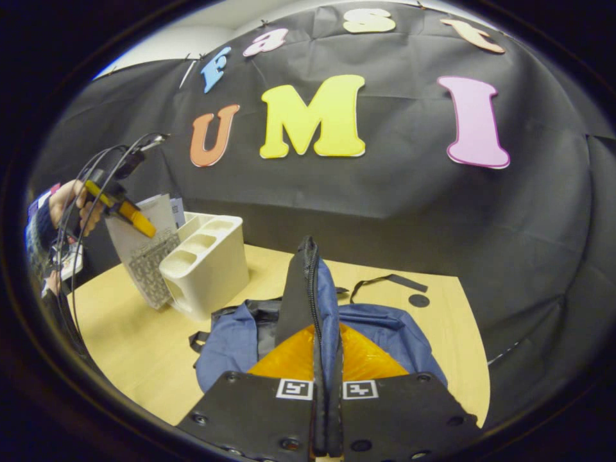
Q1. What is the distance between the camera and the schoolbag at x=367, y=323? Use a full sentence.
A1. The depth at the schoolbag at x=367, y=323 is 32.5 cm.

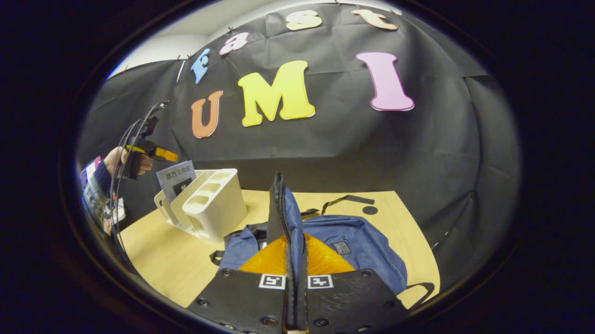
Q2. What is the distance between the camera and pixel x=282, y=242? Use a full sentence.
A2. The depth at pixel x=282, y=242 is 12.6 cm.

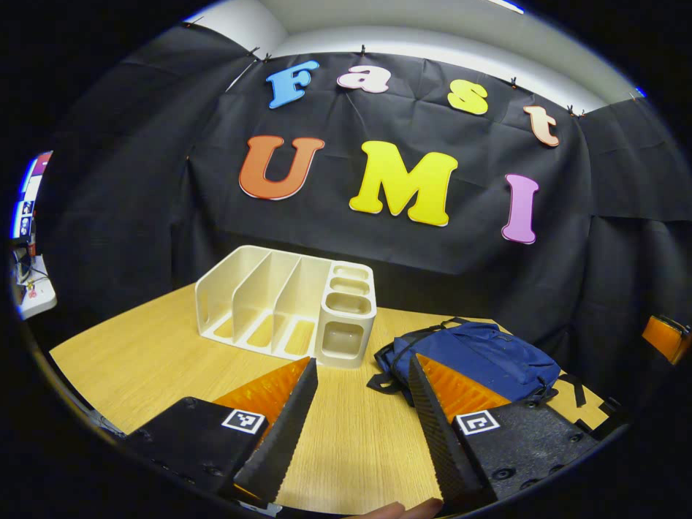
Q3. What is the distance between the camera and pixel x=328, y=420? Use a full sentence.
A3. The depth at pixel x=328, y=420 is 26.1 cm.

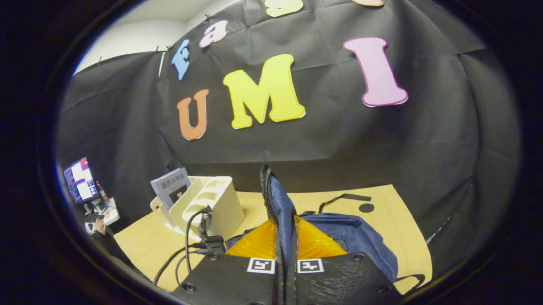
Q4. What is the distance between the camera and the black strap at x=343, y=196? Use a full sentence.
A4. The depth at the black strap at x=343, y=196 is 55.3 cm.

